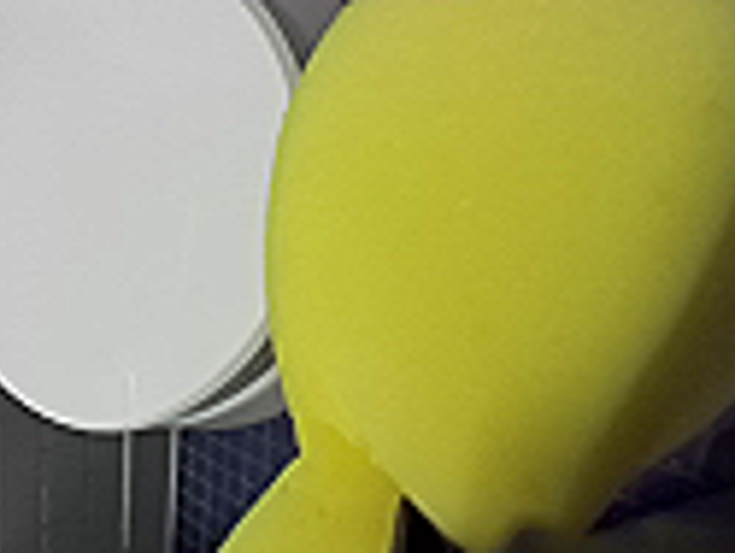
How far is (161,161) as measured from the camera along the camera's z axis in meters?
0.302

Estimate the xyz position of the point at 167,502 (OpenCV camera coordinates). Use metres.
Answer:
(-0.435, 0.494, 1.110)

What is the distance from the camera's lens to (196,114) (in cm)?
28.1

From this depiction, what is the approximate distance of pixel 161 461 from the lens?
108.6 cm

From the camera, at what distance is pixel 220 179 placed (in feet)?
0.905

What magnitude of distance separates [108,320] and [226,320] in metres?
0.116

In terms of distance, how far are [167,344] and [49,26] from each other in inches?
9.42

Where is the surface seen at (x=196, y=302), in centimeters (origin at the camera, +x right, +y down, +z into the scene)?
(-9.9, 1.5, 29.8)

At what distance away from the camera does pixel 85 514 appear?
0.980 m

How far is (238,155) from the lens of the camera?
26.7 centimetres

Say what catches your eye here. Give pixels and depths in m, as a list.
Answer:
- closed lid (108, 208): 0.336 m

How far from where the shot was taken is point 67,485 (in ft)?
3.090

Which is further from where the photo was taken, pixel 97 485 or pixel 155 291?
pixel 97 485

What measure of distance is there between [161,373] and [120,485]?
87.2 cm

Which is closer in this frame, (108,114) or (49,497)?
(108,114)

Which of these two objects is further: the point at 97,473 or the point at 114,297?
the point at 97,473

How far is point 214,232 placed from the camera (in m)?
0.283

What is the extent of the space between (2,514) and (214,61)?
3.118 feet
